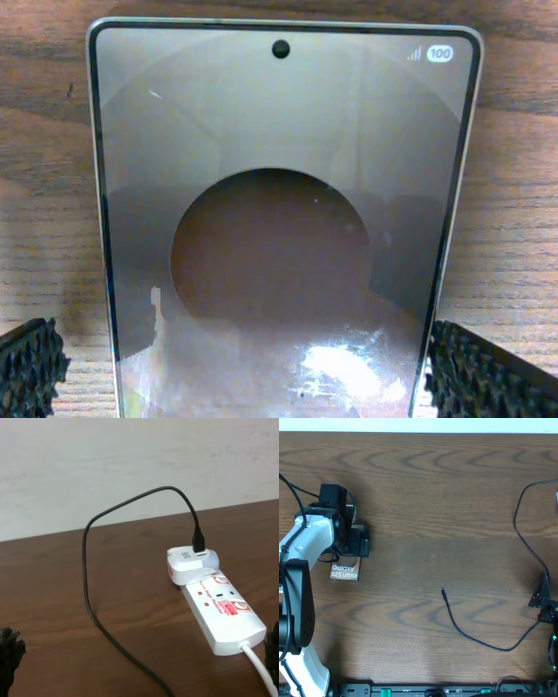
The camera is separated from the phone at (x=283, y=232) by 8.3 centimetres.
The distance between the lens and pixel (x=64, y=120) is 8.3 centimetres.
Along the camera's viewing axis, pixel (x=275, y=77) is 7.3 centimetres out.
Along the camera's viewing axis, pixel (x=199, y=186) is 7.9 centimetres out.
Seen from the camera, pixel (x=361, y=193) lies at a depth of 8.1 centimetres.
